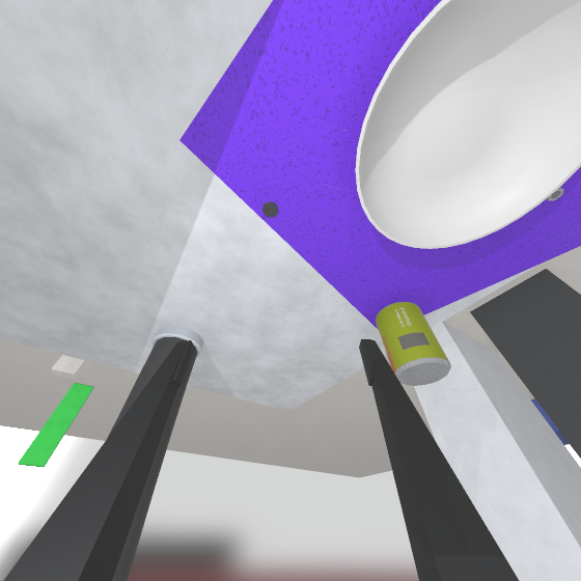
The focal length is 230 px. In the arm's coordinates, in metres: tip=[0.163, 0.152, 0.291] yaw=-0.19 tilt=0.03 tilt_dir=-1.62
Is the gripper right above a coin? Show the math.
Coin: pixel (270, 210)
Going straight down, the gripper lands at: (284, 198)
Gap right in the image ≈ -0.017 m
Gap up in the image ≈ -0.012 m
Image right, in the arm's axes = (cos(yaw), sin(yaw)) = (cos(-0.19), sin(-0.19)) = (0.982, -0.189)
Image up, in the arm's axes = (-sin(yaw), cos(yaw)) = (0.189, 0.982)
Move = gap right × image right + gap up × image up = -0.017 × (0.982, -0.189) + (-0.012) × (0.189, 0.982) = (-0.019, -0.009) m
New position = tip + move = (0.163, 0.152) + (-0.019, -0.009) = (0.144, 0.143) m
Length of the move = √((-0.019)² + (-0.009)²) = 0.021 m
Lined up (within 0.02 m)? 0.021 ≥ 0.02, so no
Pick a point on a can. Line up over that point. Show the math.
Can: pixel (411, 344)
Going straight down, the gripper lands at: (284, 198)
Gap right in the image ≈ 0.171 m
Gap up in the image ≈ -0.173 m
Image right, in the arm's axes = (cos(yaw), sin(yaw)) = (cos(-0.19), sin(-0.19)) = (0.982, -0.189)
Image up, in the arm's axes = (-sin(yaw), cos(yaw)) = (0.189, 0.982)
Move = gap right × image right + gap up × image up = 0.171 × (0.982, -0.189) + (-0.173) × (0.189, 0.982) = (0.135, -0.202) m
New position = tip + move = (0.163, 0.152) + (0.135, -0.202) = (0.298, -0.050) m
Length of the move = √(0.135² + (-0.202)²) = 0.243 m
Lined up already (within 0.02 m)? 0.243 ≥ 0.02, so no
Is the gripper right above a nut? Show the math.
Nut: pixel (556, 194)
Going straight down, the gripper lands at: (284, 198)
Gap right in the image ≈ 0.305 m
Gap up in the image ≈ 0.001 m
Image right, in the arm's axes = (cos(yaw), sin(yaw)) = (cos(-0.19), sin(-0.19)) = (0.982, -0.189)
Image up, in the arm's axes = (-sin(yaw), cos(yaw)) = (0.189, 0.982)
Move = gap right × image right + gap up × image up = 0.305 × (0.982, -0.189) + 0.001 × (0.189, 0.982) = (0.300, -0.057) m
New position = tip + move = (0.163, 0.152) + (0.300, -0.057) = (0.463, 0.095) m
Length of the move = √(0.300² + (-0.057)²) = 0.305 m
Lined up (within 0.02 m)? 0.305 ≥ 0.02, so no
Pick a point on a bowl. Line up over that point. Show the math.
Bowl: pixel (473, 120)
Going straight down, the gripper lands at: (284, 198)
Gap right in the image ≈ 0.178 m
Gap up in the image ≈ 0.070 m
Image right, in the arm's axes = (cos(yaw), sin(yaw)) = (cos(-0.19), sin(-0.19)) = (0.982, -0.189)
Image up, in the arm's axes = (-sin(yaw), cos(yaw)) = (0.189, 0.982)
Move = gap right × image right + gap up × image up = 0.178 × (0.982, -0.189) + 0.070 × (0.189, 0.982) = (0.188, 0.035) m
New position = tip + move = (0.163, 0.152) + (0.188, 0.035) = (0.351, 0.187) m
Length of the move = √(0.188² + 0.035²) = 0.191 m
Lined up already (within 0.02 m)? 0.191 ≥ 0.02, so no
